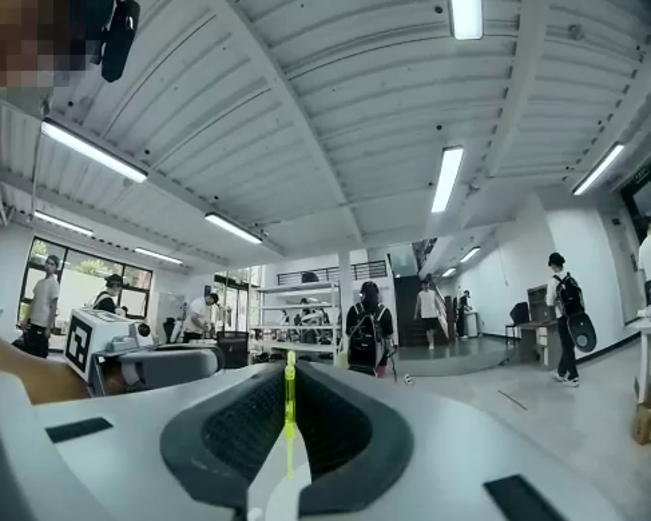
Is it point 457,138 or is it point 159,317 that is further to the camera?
point 159,317

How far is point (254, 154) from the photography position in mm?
2068

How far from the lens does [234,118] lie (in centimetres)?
158.7

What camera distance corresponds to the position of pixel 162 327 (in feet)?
14.02

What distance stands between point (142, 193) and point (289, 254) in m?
3.33

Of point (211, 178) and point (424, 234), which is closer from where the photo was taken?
point (211, 178)

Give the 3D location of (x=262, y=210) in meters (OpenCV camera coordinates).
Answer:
(-1.014, -0.832, 3.138)

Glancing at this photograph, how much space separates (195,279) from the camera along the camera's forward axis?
5.34 metres

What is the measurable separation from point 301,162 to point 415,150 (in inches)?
53.78

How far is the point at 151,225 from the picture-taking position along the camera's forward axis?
3.07m

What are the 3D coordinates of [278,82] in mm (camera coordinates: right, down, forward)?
(-294, -1334, 1187)

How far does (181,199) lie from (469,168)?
4063 millimetres

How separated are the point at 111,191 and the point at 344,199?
3.63m

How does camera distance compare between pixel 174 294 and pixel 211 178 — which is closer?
pixel 211 178

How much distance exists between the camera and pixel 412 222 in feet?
13.02

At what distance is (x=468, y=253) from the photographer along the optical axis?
16.338ft

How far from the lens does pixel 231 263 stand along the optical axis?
4.95 m
